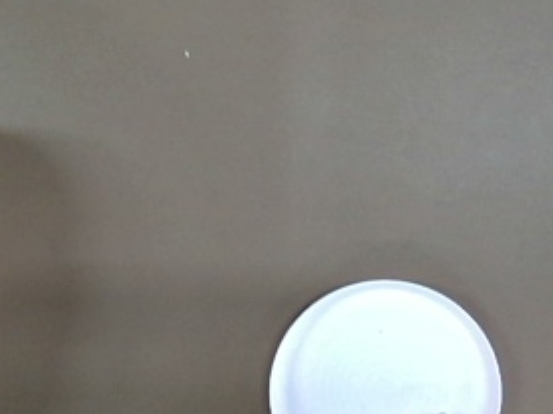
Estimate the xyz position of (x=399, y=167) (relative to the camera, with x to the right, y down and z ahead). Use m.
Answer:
(0.097, -0.030, 0.616)

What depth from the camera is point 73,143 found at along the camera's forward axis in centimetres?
65.2

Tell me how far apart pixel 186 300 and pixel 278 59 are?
20.6 centimetres

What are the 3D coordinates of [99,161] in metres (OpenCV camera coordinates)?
(-0.141, -0.034, 0.650)

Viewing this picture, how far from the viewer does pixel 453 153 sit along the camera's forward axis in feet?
2.001

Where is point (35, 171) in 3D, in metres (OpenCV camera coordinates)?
(-0.195, -0.026, 0.657)

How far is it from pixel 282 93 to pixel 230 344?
206 millimetres

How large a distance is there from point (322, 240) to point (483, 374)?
0.168m

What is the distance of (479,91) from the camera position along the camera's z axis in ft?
1.991

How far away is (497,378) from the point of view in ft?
1.957

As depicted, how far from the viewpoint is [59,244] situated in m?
0.655

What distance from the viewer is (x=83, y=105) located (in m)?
0.651

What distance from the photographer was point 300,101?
2.055 ft

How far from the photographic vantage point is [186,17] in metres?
0.638

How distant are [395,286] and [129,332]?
223 mm

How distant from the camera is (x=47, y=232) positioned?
0.656 metres

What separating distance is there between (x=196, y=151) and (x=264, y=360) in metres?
0.177
